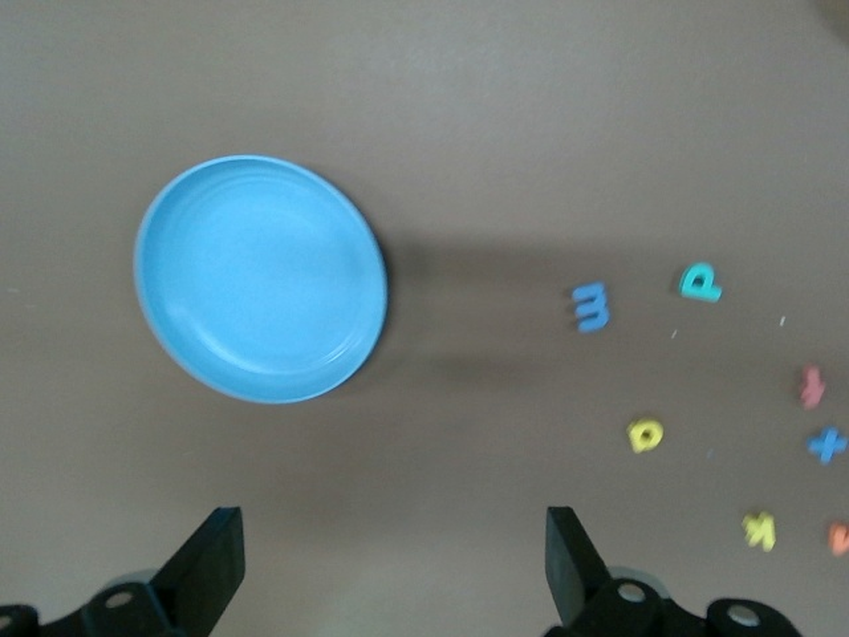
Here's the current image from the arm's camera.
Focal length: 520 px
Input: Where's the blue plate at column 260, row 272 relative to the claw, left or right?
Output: That's left.
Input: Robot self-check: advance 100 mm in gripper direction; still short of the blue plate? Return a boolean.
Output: true
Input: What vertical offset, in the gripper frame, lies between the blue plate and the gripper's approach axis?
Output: That's 82 mm up, gripper frame.
